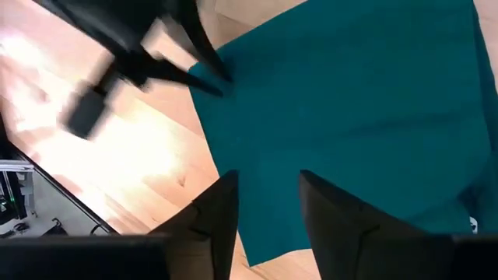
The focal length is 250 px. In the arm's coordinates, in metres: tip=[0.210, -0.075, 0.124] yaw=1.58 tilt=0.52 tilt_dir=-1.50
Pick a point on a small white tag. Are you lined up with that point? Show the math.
Small white tag: pixel (472, 224)
Spot straight below the gripper: (337, 108)
Gap right in the image ≈ 0.115 m
Gap up in the image ≈ -0.080 m
Image right, in the arm's axes = (cos(yaw), sin(yaw)) = (cos(1.58), sin(1.58)) = (-0.009, 1.000)
Image up, in the arm's axes = (-sin(yaw), cos(yaw)) = (-1.000, -0.009)
Move = gap right × image right + gap up × image up = 0.115 × (-0.009, 1.000) + (-0.080) × (-1.000, -0.009) = (0.079, 0.116) m
New position = tip + move = (0.210, -0.075) + (0.079, 0.116) = (0.289, 0.041) m
Distance to move = √(0.079² + 0.116²) = 0.140 m
Lined up (within 0.02 m)? 0.140 ≥ 0.02, so no
